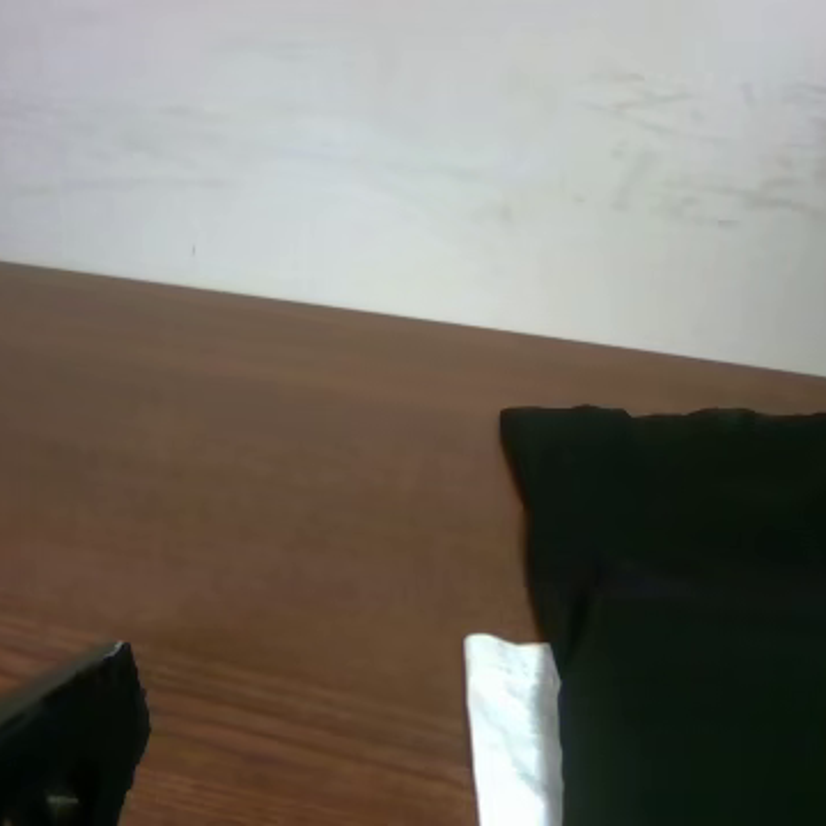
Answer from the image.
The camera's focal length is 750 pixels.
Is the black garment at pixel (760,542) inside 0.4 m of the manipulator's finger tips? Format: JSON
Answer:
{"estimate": true}
